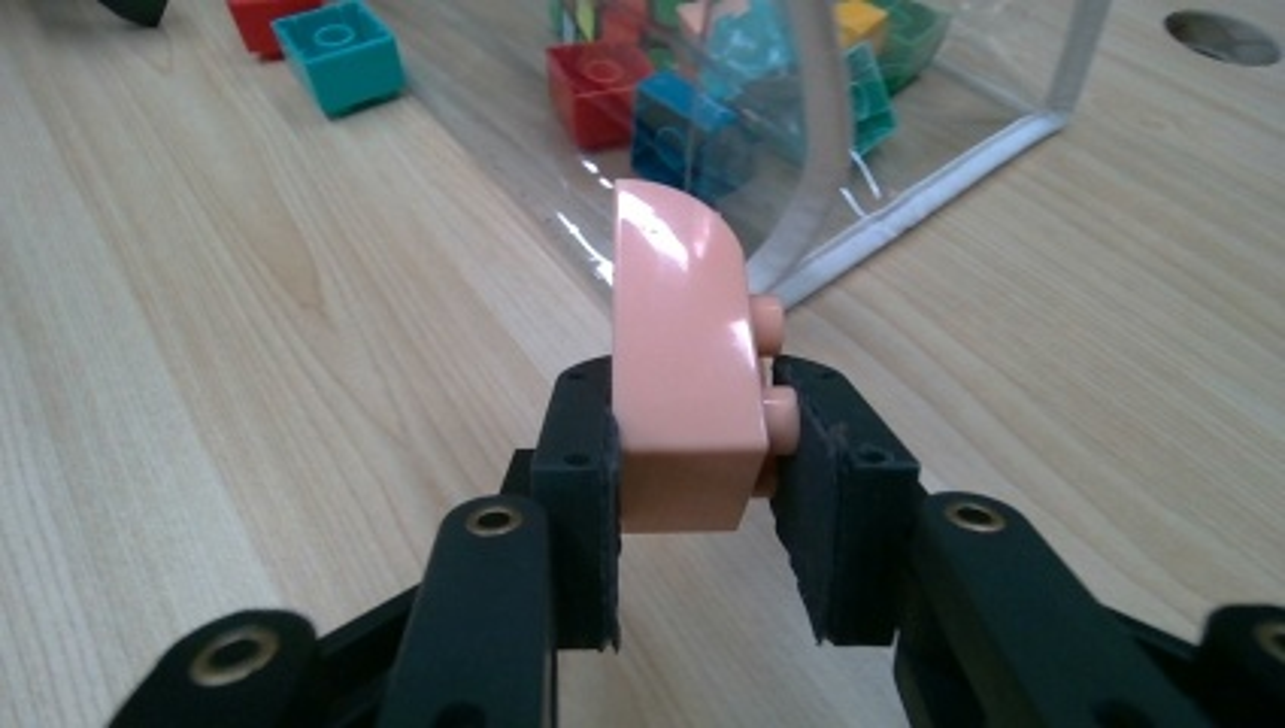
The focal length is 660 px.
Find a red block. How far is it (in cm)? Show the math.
Location: (595, 68)
Opposite edges: (598, 43), (598, 147)
Size in the image = 147 − 43 = 104 px
Actual size ≈ 3.6 cm
Distance from the camera = focal length × actual size / size in the image = 660 × 3.6 / 104 = 22.8 cm
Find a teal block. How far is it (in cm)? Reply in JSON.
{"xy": [337, 40], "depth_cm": 23.0}
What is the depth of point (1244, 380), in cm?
18.6
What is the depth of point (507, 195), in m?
0.215
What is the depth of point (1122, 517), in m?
0.160
